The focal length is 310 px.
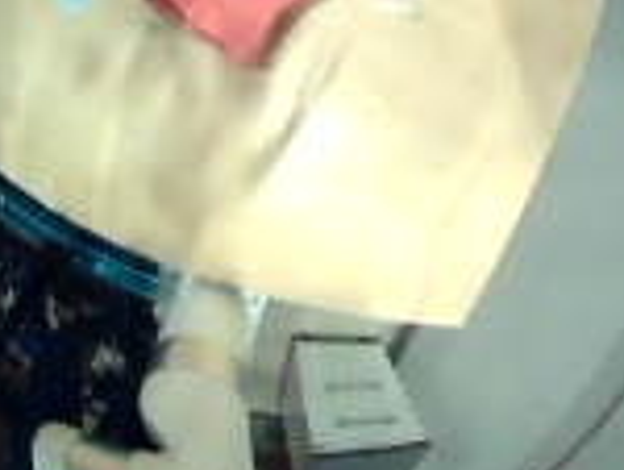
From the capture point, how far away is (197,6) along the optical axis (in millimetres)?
232

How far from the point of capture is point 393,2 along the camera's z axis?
24.5 centimetres

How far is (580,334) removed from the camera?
595mm

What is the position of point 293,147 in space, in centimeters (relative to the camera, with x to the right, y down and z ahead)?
(-2.1, -8.5, 31.1)

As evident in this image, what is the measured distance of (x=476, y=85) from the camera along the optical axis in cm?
28.8

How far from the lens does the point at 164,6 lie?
229 millimetres

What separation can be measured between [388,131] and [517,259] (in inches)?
29.63

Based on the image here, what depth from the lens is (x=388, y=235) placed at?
365 millimetres

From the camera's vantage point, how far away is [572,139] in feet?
2.12

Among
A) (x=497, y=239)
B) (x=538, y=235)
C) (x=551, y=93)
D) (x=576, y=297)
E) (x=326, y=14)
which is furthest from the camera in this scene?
(x=538, y=235)

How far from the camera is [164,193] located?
325 millimetres

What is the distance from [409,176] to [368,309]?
0.18m

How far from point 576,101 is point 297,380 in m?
1.34

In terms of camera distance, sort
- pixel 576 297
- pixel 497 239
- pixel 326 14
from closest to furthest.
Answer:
pixel 326 14, pixel 497 239, pixel 576 297

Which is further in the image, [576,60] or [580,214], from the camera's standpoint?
[580,214]

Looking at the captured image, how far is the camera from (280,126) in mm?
301

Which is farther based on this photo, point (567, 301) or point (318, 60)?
point (567, 301)

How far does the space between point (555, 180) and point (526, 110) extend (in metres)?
0.57

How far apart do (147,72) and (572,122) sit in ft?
3.25

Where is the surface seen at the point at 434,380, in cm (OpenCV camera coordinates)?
(40.3, 55.8, 109.1)

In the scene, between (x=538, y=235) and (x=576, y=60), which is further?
(x=538, y=235)

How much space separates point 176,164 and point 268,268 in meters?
0.14

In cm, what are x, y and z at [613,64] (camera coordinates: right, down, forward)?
(81.6, -43.0, 49.4)
